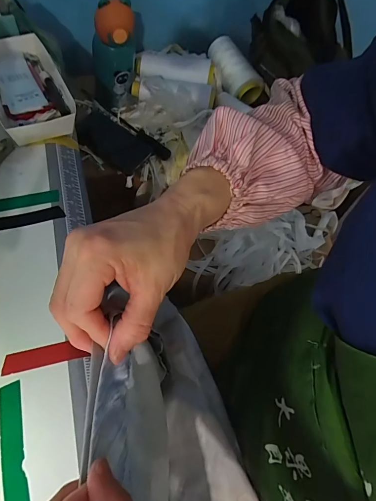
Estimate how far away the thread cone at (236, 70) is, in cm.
74.4
